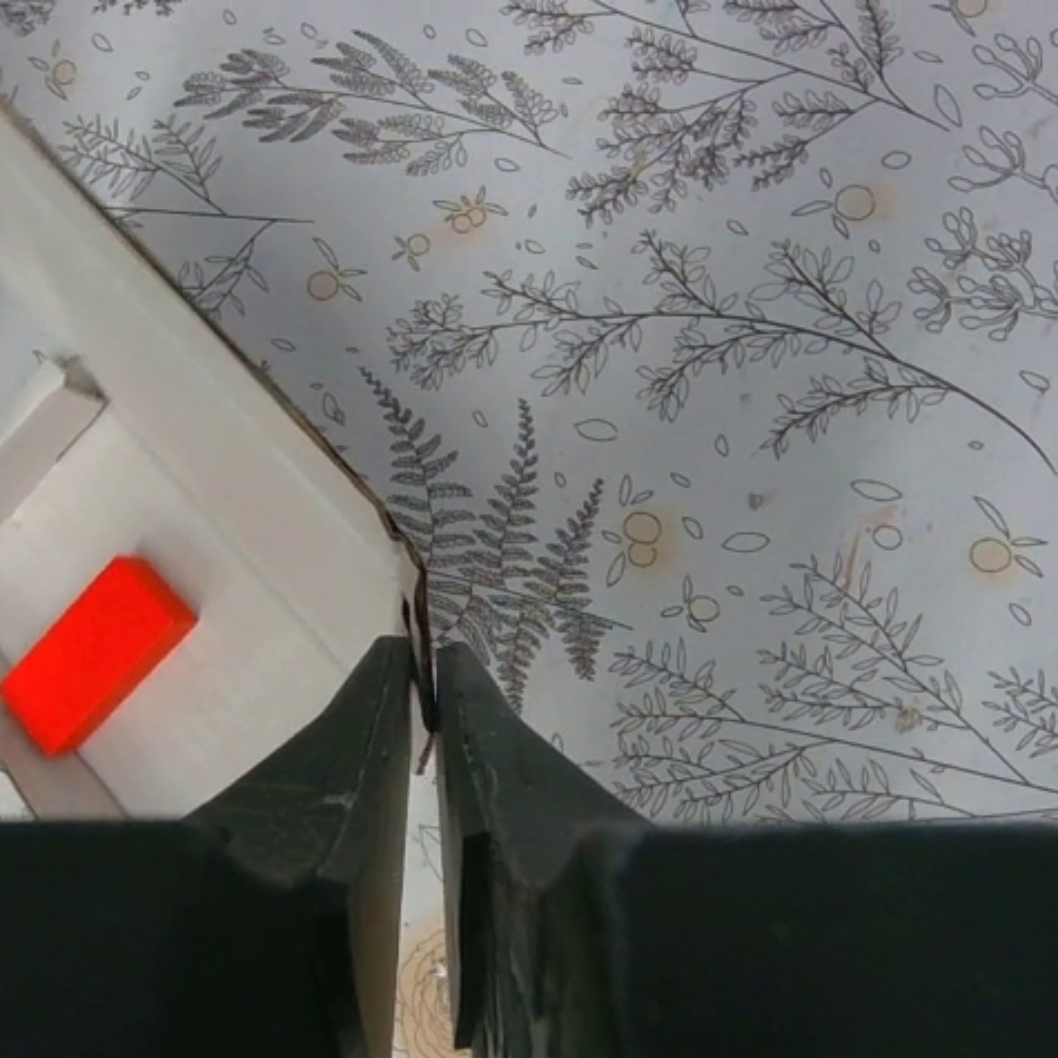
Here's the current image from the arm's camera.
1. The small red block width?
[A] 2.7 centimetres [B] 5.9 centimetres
[A]
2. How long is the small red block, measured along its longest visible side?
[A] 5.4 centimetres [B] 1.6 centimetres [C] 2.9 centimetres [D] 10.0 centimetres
[A]
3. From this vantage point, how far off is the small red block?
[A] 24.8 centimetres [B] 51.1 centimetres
[A]
